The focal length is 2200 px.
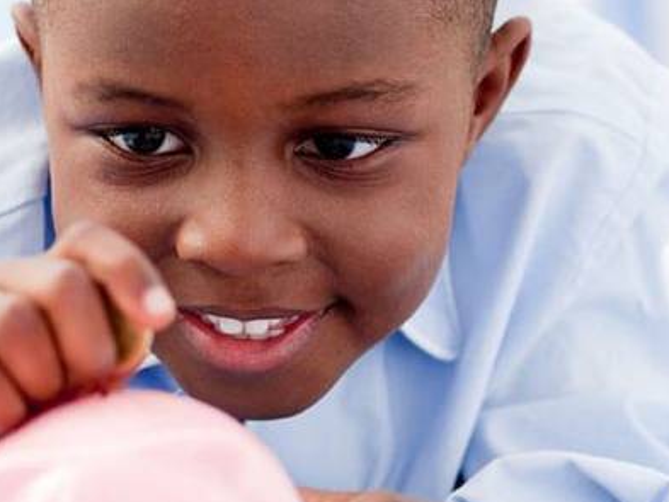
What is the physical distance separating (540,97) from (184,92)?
0.39 meters

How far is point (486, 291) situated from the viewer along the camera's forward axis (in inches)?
50.5

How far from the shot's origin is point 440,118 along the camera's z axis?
1.07 m

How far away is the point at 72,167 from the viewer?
1.05 metres

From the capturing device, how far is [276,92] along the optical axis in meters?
0.97

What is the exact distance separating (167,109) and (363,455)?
362 mm

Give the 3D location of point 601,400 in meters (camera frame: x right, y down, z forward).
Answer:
(0.15, 0.08, 1.25)

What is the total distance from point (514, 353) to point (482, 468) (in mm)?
80

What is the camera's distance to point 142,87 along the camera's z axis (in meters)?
0.98

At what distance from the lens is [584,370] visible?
1.28 m

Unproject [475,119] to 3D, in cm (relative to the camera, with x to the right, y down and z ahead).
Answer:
(8, -7, 121)

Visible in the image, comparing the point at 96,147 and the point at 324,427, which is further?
the point at 324,427

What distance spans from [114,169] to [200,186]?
6cm

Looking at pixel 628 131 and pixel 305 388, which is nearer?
pixel 305 388

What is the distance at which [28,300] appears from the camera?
0.84 m

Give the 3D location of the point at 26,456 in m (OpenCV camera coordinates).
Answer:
(-0.11, 0.07, 0.79)

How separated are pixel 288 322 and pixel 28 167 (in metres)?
0.23

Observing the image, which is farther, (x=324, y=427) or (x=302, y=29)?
(x=324, y=427)

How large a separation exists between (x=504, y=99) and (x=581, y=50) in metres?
0.11

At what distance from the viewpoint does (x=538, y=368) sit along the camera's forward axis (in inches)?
50.7

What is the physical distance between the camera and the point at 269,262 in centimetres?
99
